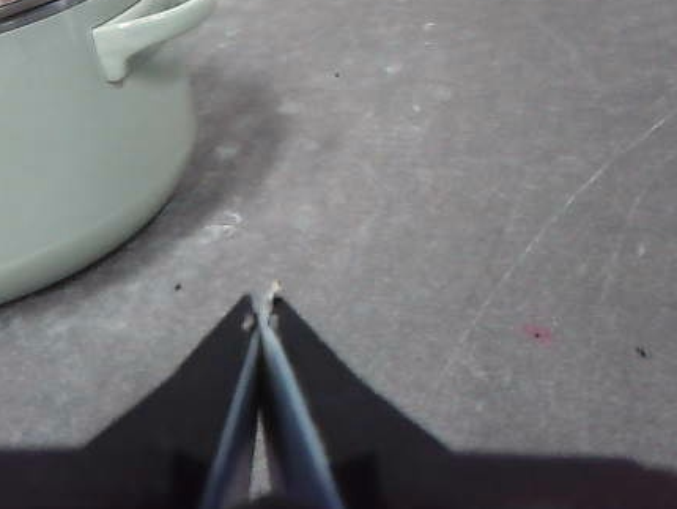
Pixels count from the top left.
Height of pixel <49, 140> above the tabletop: 8 cm.
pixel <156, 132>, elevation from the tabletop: 6 cm.
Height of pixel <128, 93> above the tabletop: 9 cm.
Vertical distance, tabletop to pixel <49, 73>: 11 cm.
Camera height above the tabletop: 22 cm.
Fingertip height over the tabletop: 12 cm.
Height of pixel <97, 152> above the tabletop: 7 cm.
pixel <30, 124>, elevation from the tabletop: 9 cm.
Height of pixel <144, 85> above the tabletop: 9 cm.
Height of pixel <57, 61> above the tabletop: 11 cm.
